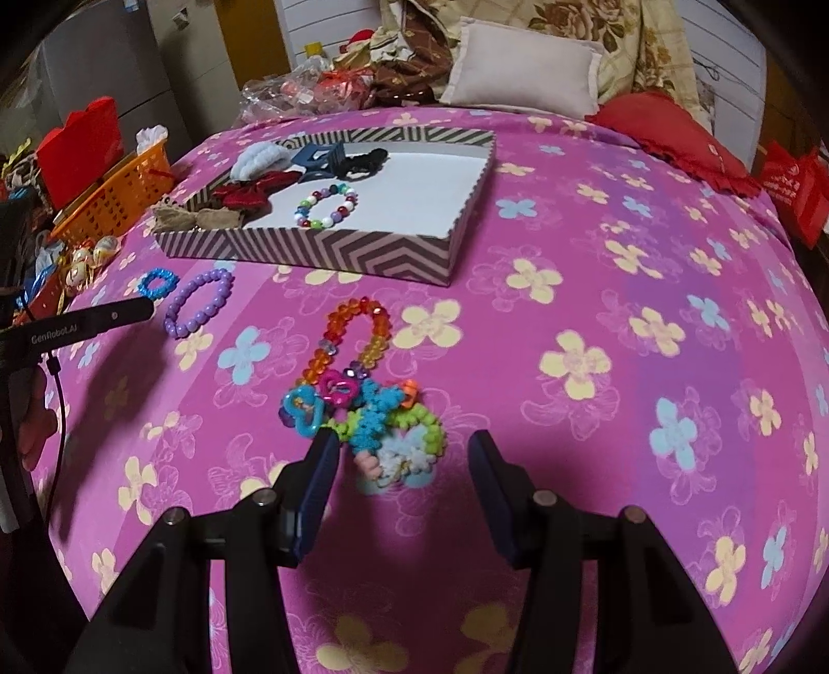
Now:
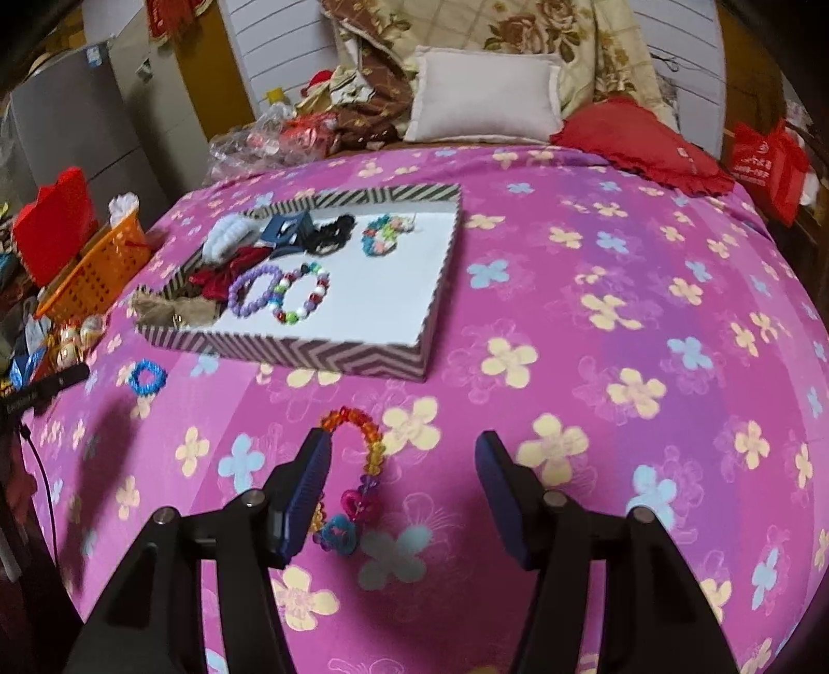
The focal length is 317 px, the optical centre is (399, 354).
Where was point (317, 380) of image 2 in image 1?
[337, 279]
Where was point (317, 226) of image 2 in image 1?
[350, 156]
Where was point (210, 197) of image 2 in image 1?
[239, 137]
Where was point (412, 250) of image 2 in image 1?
[443, 182]
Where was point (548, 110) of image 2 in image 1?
[585, 92]
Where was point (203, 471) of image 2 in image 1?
[202, 363]
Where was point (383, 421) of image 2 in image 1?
[401, 317]
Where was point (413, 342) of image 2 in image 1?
[443, 236]
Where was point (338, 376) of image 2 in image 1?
[359, 276]
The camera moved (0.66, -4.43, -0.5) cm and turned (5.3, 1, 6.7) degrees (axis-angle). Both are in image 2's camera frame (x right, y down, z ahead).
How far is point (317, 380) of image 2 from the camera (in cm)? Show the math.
Same point in image 1: (337, 279)
Lens distortion: small
Corrected for the turn = (337, 279) rotated by (-5.3, -1, -6.7) degrees = (326, 317)
Shift in y = 317 - 380 = -63 px
Pixels from centre = 317 - 354 = -37 px
Depth = (focal length · move down - pixels from centre · move ahead) / shift = (317 · (-4.43) - (-37) · (-0.5)) / (-63) = (-1404.31 - 18.5) / (-63) = -1422.81 / (-63) = 22.6 cm
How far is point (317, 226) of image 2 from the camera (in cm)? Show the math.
Same point in image 1: (350, 156)
Lens distortion: too large to triangulate
Estimated depth ≈ 36.6 cm
